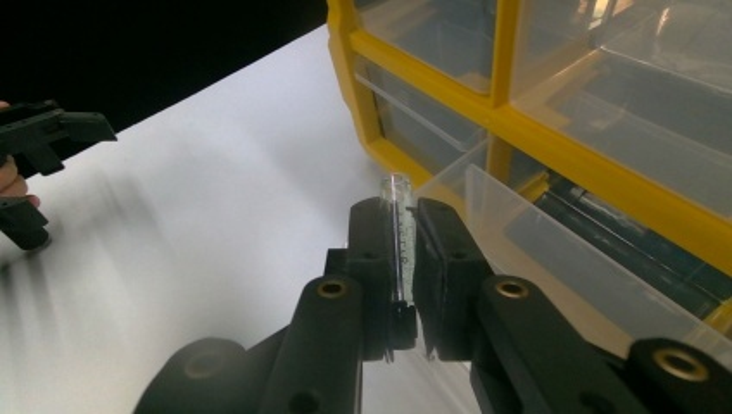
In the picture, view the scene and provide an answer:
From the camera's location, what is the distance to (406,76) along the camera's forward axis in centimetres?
21.5

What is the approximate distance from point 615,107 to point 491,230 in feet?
0.287

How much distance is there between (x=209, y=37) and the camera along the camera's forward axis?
641 millimetres

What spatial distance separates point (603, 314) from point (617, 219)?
0.106m

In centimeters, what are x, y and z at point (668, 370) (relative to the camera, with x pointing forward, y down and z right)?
(5.2, 2.3, 4.2)

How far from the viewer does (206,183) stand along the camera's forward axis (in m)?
0.363

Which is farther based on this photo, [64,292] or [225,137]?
[225,137]

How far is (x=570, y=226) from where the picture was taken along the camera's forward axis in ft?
0.805

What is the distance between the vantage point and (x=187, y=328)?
10.67 inches

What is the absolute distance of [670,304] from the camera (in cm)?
12.7

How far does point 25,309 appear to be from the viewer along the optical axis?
31.2 cm

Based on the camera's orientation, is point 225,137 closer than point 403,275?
No

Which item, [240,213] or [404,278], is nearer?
[404,278]

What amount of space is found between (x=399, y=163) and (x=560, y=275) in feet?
0.505

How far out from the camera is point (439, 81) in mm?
195

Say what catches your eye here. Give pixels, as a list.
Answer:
- thin clear tube (397,195)

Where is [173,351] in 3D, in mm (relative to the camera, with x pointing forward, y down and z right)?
(263, 102, -135)

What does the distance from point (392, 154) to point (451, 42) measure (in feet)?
0.429
